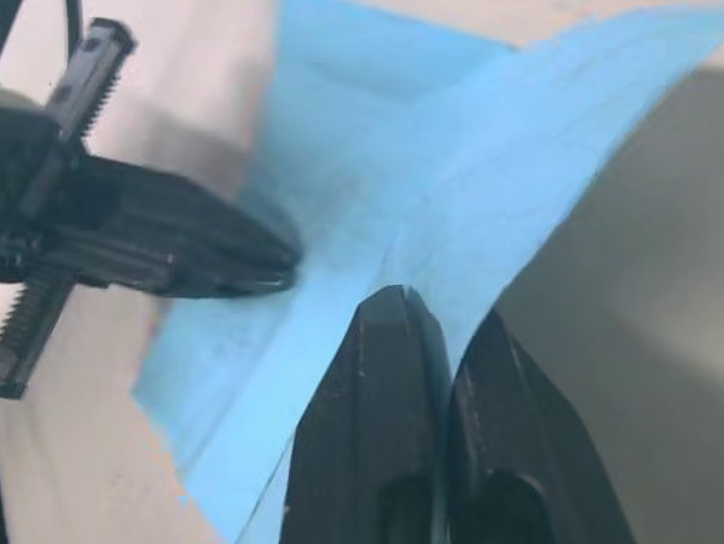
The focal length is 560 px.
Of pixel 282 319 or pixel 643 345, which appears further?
pixel 282 319

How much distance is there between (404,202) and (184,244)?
2.33 inches

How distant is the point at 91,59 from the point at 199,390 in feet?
0.347

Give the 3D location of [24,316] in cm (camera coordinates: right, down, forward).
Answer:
(-10.1, 1.3, 16.7)

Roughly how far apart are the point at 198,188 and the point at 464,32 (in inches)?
3.20

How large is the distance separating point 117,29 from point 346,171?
89 mm

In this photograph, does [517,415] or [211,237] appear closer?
[517,415]

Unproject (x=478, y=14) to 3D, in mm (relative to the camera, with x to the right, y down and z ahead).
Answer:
(29, -64, 134)

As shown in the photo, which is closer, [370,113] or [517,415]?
[517,415]

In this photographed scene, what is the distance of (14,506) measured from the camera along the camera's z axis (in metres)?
0.240

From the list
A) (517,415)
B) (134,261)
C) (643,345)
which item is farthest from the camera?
(134,261)

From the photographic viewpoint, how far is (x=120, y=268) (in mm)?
151

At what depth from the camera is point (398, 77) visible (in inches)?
5.76

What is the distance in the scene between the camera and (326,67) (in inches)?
6.57

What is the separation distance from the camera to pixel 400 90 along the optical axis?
14.5 centimetres

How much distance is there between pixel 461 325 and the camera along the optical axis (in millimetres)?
74

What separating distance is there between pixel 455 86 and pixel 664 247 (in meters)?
0.065

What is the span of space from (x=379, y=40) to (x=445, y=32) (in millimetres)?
23

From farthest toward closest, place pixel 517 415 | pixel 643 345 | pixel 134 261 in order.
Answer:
pixel 134 261 → pixel 643 345 → pixel 517 415

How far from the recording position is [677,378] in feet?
0.290

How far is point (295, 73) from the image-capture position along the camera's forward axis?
0.176 m

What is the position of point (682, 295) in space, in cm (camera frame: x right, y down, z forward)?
(5.2, 0.4, 8.9)

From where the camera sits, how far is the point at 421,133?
13.7 centimetres
